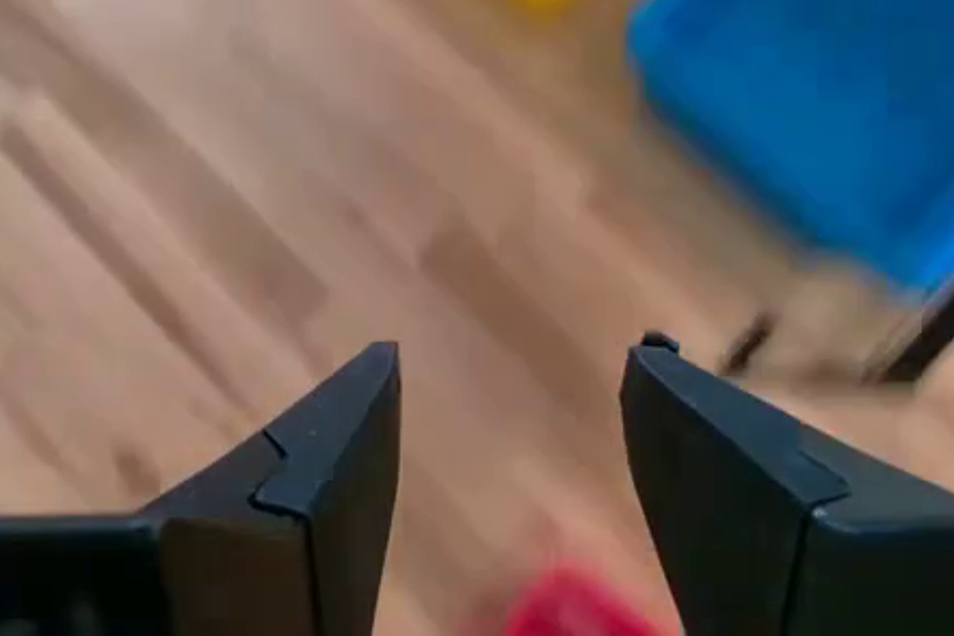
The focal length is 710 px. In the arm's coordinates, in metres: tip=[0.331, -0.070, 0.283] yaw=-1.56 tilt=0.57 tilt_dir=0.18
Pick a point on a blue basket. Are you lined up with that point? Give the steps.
Blue basket: at (892, 74)
Spot straight below the gripper: (522, 387)
Offset right in the picture: about 0.204 m
Offset up in the picture: about 0.170 m
Picture right, in the arm's axes = (cos(yaw), sin(yaw)) = (cos(-1.56), sin(-1.56)) = (0.011, -1.000)
Picture up, in the arm's axes = (-sin(yaw), cos(yaw)) = (1.000, 0.011)
Move = offset right * picture right + offset up * picture up = 0.204 * (0.011, -1.000) + 0.170 * (1.000, 0.011) = (0.172, -0.202) m
Target = tip + move = (0.331, -0.070) + (0.172, -0.202) = (0.503, -0.272) m
Distance to move = sqrt(0.172^2 + (-0.202)^2) = 0.265 m
Lined up (within 0.02 m)? 0.265 >= 0.02, so no
